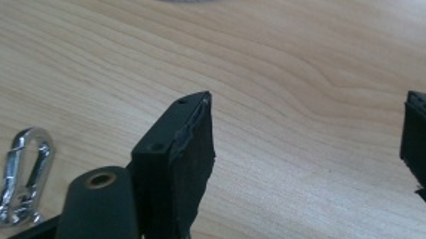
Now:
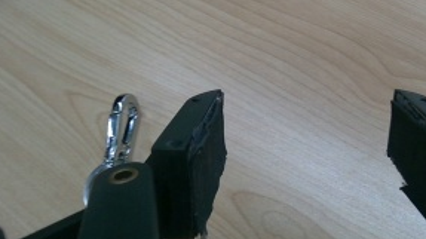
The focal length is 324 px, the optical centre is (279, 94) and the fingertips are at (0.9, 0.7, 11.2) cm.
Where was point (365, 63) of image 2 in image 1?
[306, 75]
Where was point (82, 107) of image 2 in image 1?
out of view
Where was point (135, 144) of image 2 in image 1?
[45, 185]
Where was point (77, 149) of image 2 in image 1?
out of view
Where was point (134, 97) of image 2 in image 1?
[45, 131]
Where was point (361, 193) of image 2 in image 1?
[305, 217]
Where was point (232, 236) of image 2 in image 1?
out of view
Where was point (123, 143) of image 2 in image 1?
[28, 184]
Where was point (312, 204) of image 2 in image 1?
[250, 233]
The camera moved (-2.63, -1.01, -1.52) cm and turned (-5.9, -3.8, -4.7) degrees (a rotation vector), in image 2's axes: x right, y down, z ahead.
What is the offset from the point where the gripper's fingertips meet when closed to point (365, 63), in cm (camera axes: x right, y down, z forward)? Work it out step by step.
Match in image 1: (306, 75)
Lens distortion: small
Without the rotation = (306, 75) rotated by (5.9, 3.8, 4.7) degrees = (331, 44)
Shift in x = 331 - 365 = -34 px
Pixels from centre = 331 - 279 = 52 px
Depth = (focal length · move right - pixels from centre · move ahead) / shift = (324 · (-2.63) - 52 · (-1.52)) / (-34) = (-852.12 - (-79.04)) / (-34) = -773.08 / (-34) = 22.7 cm
Right of the camera = (x - centre x) · depth / focal length = (365 - 279) · 22.7 / 324 = 6.0 cm
Down from the camera = (y - centre y) · depth / focal length = (63 - 94) · 22.7 / 324 = -2.2 cm
Offset = (right, down, depth) - fingertips = (6.0, -2.2, 22.7) - (0.9, 0.7, 11.2) = (5.1, -2.9, 11.5) cm
Is that point where the fingertips would close? no
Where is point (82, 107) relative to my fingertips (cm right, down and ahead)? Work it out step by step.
Match in image 1: out of view, so can't triangulate
Depth by eye ≈ 20.4 cm
Right of the camera ≈ -12.6 cm
Down from the camera ≈ 0.8 cm
Offset = (right, down, depth) - fingertips = (-12.6, 0.8, 20.4) - (0.9, 0.7, 11.2) = (-13.5, 0.1, 9.2) cm
Is that point where the fingertips would close? no
